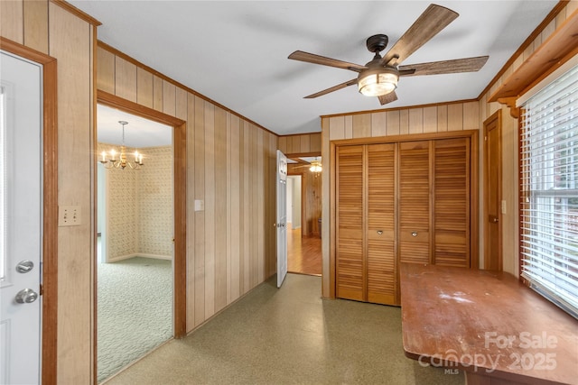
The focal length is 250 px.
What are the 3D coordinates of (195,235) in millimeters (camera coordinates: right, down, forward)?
(-959, 445, 2607)

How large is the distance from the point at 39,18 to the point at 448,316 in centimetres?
257

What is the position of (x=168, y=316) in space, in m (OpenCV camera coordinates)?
(-1.37, 1.40, 2.88)

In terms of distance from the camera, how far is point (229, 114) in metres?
3.18

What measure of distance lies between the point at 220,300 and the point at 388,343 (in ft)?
6.04

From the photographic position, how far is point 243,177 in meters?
3.53

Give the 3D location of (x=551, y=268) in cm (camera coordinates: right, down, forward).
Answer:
(151, 44, 146)

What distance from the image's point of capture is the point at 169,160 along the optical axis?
5570 mm

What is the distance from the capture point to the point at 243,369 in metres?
2.02

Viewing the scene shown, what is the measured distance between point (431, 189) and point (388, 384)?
80.8 inches

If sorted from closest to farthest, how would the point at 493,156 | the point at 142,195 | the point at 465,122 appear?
1. the point at 493,156
2. the point at 465,122
3. the point at 142,195

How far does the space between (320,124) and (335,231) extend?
1608 millimetres

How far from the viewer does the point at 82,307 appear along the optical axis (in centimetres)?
146

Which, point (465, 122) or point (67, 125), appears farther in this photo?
point (465, 122)

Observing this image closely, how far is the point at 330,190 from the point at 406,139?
1.11 meters

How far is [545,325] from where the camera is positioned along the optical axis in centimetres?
117

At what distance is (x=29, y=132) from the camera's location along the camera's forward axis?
1250 mm

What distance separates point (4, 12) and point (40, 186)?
814 millimetres

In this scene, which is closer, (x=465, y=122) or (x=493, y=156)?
(x=493, y=156)

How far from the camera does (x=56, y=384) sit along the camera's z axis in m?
1.33

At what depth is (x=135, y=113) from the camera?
6.85 feet

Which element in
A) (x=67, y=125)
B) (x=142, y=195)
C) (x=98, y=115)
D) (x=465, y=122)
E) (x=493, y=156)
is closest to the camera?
(x=67, y=125)

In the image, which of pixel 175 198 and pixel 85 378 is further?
pixel 175 198
